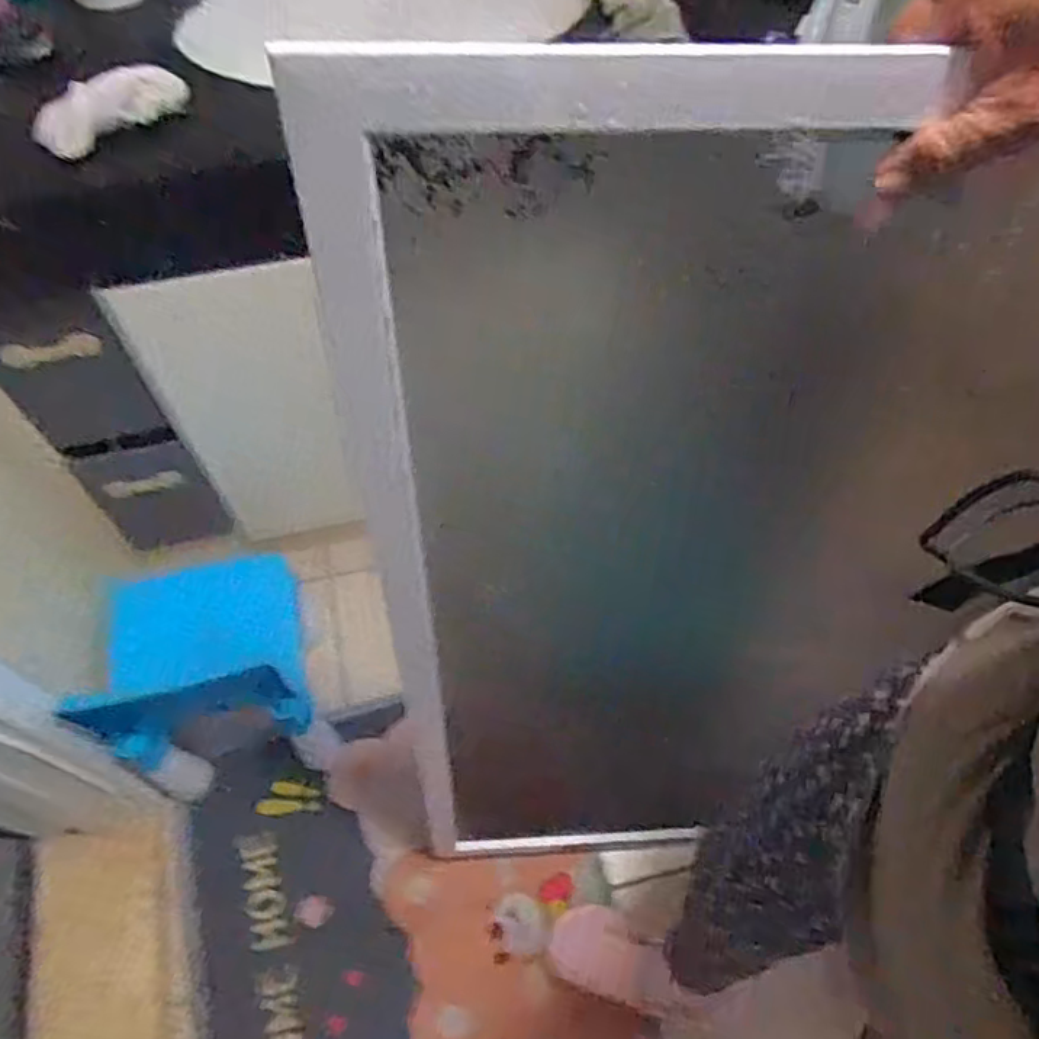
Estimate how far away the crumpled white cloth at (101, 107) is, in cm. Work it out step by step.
Edge pixels: (33, 140), (177, 74)
Actual size ~ 14.7 cm
Size in the image = sqrt((177 - 33)**2 + (140 - 74)**2) = 158 px
Focal length ~ 820 px
Depth = focal length * actual size / size in the image = 820 * 14.7 / 158 = 76.3 cm
